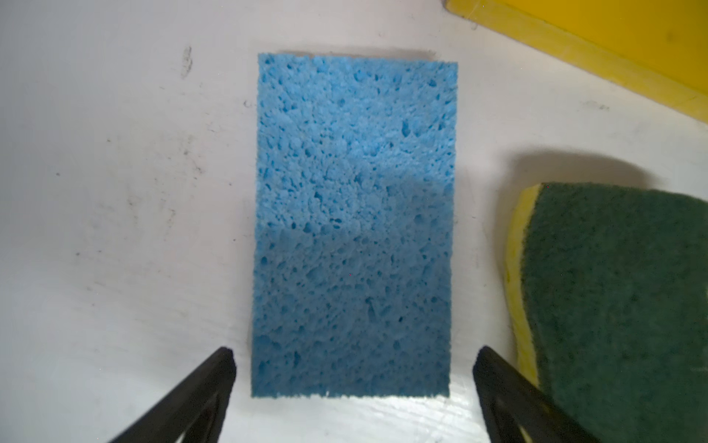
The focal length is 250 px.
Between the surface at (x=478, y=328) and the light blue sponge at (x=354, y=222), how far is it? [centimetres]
7.5 cm
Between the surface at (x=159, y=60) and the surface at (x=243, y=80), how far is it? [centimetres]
3.6 cm
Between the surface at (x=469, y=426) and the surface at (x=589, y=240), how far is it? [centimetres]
8.9 cm
